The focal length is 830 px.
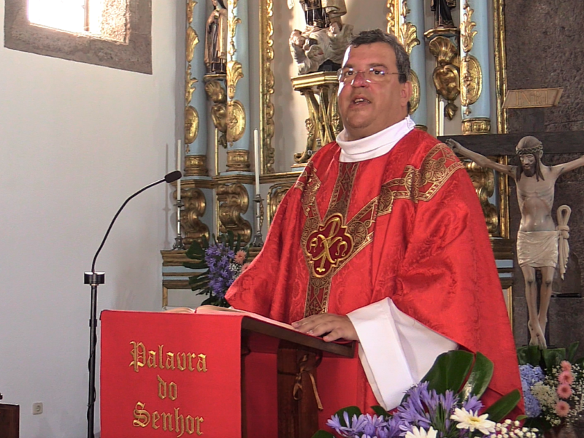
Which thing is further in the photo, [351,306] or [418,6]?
[418,6]

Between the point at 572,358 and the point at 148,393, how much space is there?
254cm

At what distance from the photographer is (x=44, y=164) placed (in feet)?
17.8

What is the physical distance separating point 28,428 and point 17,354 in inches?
19.2

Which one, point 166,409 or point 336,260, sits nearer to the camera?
point 166,409

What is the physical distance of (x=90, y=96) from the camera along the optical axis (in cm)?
572

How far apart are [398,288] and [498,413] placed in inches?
24.5

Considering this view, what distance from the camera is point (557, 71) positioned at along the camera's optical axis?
4.86m

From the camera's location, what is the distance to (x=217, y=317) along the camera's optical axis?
1917 millimetres

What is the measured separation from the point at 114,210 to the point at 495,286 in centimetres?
381

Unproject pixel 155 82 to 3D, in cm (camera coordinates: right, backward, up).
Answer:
(-101, -616, 101)

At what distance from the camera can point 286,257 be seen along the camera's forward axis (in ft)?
9.34

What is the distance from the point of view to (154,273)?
6101mm

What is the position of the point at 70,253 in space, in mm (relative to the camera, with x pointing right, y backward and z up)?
(-1469, -5514, -230)

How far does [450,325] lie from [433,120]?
118 inches

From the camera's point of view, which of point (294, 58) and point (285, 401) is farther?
point (294, 58)

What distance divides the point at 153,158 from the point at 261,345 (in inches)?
160

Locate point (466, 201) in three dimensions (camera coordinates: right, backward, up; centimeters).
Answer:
(52, -246, 5)

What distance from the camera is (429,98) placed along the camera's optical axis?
16.9 feet

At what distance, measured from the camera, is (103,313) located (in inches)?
84.8

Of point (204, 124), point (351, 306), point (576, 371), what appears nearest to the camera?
point (351, 306)

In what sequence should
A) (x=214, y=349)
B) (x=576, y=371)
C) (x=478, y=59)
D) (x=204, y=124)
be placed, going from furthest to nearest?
(x=204, y=124), (x=478, y=59), (x=576, y=371), (x=214, y=349)

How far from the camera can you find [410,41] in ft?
16.6
